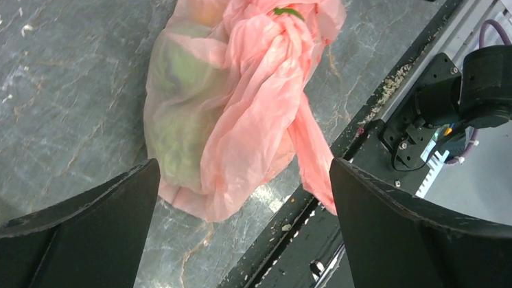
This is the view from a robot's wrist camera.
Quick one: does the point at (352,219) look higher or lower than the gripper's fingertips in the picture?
lower

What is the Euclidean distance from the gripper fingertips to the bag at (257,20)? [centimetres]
about 12.6 cm

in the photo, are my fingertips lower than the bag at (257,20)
yes

